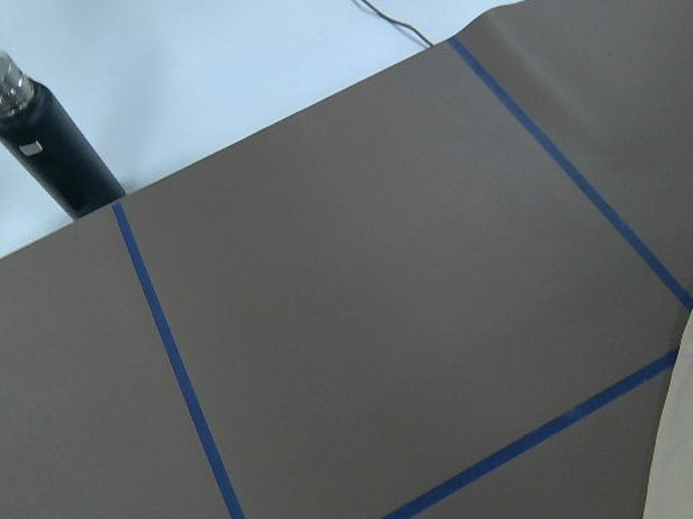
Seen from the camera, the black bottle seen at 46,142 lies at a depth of 61.0 centimetres.
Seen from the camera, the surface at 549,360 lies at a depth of 50.4 centimetres.
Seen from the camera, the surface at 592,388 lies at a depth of 48.8 centimetres.
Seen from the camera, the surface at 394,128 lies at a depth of 64.0 centimetres.
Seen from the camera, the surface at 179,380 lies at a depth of 53.5 centimetres.
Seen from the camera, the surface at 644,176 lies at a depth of 57.6 centimetres.
